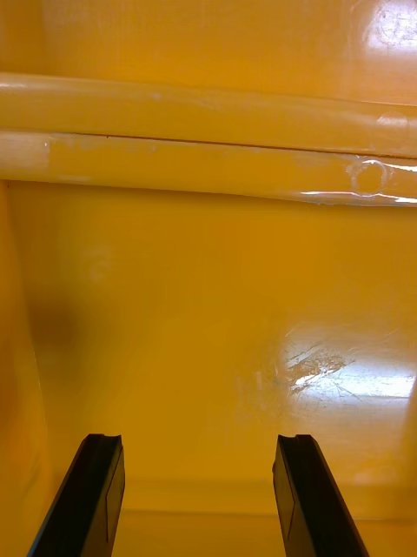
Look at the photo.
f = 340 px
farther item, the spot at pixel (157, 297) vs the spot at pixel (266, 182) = spot at pixel (157, 297)
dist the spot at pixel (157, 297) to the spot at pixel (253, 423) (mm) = 117
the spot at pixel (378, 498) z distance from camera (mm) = 274
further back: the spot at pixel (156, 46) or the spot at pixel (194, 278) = spot at pixel (194, 278)
